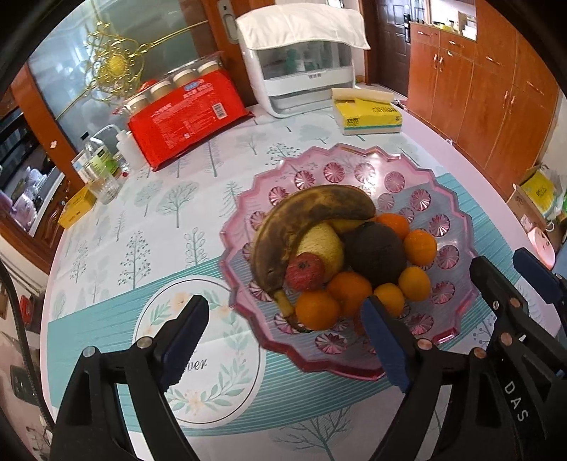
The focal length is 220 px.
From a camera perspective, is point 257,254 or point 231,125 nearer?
point 257,254

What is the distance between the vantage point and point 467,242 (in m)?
0.169

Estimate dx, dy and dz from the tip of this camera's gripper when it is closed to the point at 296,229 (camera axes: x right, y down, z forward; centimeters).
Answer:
(1.2, -4.4, 4.7)

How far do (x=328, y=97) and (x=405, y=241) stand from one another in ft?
1.517

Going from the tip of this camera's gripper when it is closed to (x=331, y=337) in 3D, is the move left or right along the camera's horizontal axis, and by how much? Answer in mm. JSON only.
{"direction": "right", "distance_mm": 44}

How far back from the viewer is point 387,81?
2.189 meters

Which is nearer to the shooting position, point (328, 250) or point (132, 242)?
point (328, 250)

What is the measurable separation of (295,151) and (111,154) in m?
0.585

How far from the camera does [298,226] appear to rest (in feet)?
0.584

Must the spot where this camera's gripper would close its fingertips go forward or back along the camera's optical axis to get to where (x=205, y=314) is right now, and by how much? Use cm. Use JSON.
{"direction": "back", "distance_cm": 2.5}

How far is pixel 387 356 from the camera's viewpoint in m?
0.076

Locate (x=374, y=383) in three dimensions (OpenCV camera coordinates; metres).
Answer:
(0.095, 0.147, 0.175)

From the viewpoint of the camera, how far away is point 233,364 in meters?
0.212

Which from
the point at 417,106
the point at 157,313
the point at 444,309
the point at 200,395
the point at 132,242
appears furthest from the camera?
the point at 417,106

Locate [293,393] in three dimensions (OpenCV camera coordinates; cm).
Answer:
(1.2, 15.9, 18.5)

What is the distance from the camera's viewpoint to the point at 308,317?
167 millimetres

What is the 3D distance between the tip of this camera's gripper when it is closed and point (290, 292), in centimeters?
6.0

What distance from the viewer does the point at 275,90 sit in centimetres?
40.5

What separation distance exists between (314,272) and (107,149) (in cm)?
72.0

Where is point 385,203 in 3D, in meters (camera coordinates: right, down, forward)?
(0.138, -0.049, 0.265)

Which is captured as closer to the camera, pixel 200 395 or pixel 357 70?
pixel 200 395

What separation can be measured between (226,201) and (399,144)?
353 millimetres

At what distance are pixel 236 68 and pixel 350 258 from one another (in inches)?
23.86

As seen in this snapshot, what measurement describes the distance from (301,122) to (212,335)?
18.43 inches

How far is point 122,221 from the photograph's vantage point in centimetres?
39.6

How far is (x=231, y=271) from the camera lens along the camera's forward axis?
0.654 ft

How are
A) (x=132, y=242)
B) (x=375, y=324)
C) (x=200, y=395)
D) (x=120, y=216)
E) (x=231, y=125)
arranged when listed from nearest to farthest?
1. (x=375, y=324)
2. (x=200, y=395)
3. (x=132, y=242)
4. (x=120, y=216)
5. (x=231, y=125)
